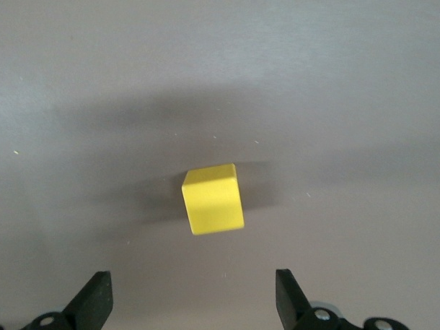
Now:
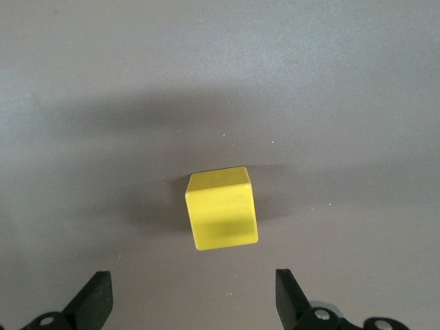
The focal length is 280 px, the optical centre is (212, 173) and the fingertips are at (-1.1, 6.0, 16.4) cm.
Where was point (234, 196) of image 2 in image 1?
[223, 189]
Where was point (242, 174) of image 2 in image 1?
[229, 170]
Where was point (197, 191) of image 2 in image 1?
[191, 185]
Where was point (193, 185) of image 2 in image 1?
[188, 180]
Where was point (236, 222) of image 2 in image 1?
[225, 210]
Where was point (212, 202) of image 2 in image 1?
[204, 194]
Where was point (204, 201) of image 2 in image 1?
[198, 194]
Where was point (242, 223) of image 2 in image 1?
[230, 212]
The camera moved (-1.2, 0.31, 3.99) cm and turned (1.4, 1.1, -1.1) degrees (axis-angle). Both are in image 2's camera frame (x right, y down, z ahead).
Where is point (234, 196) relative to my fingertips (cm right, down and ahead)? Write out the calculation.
Same point in image 1: (223, 189)
Lens distortion: small
With the camera's turn undone = (223, 189) rotated by (-1.4, -1.1, 1.1) degrees = (217, 196)
Shift in x = 217 - 234 = -17 px
Pixels from centre = 217 - 212 = 5 px
Depth = (focal length · move right - pixels from centre · move ahead) / shift = (280 · (-1.2) - 5 · 3.99) / (-17) = (-336 - 19.95) / (-17) = -355.95 / (-17) = 20.9 cm
Right of the camera = (x - centre x) · depth / focal length = (234 - 212) · 20.9 / 280 = 1.6 cm
Down from the camera = (y - centre y) · depth / focal length = (196 - 173) · 20.9 / 280 = 1.7 cm
From the fingertips = (right, down, depth) - fingertips = (1.6, 1.7, 20.9) - (-1.1, 6.0, 16.4) = (2.7, -4.3, 4.5) cm
Would closing now pinch that exact spot? no
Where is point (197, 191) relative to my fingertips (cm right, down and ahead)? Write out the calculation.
Same point in image 1: (191, 185)
Lens distortion: small, but the point shifts too little to triangulate reliably
Estimated depth ≈ 20.8 cm
Right of the camera = (x - centre x) · depth / focal length = (197 - 212) · 20.8 / 280 = -1.1 cm
Down from the camera = (y - centre y) · depth / focal length = (191 - 173) · 20.8 / 280 = 1.3 cm
From the fingertips = (right, down, depth) - fingertips = (-1.1, 1.3, 20.8) - (-1.1, 6.0, 16.4) = (0.0, -4.7, 4.4) cm
Would closing now pinch that exact spot? no
